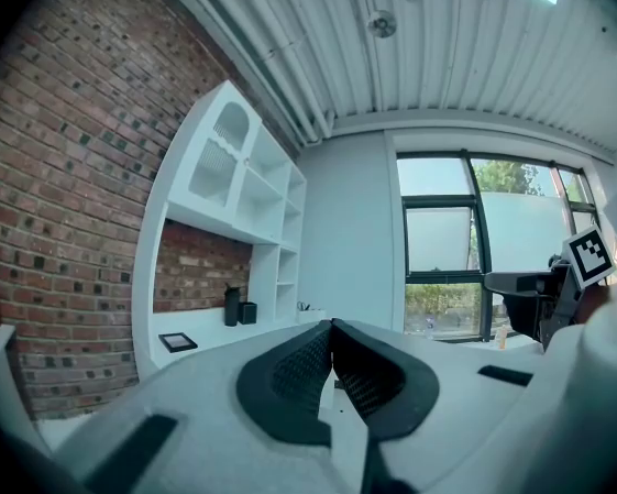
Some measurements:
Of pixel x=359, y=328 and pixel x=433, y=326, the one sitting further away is pixel x=433, y=326.
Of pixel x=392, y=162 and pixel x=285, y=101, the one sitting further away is pixel x=392, y=162.
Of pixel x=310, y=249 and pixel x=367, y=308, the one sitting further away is pixel x=310, y=249.
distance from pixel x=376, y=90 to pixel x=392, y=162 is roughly 81 cm
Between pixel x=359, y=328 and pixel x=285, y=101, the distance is 178 cm.
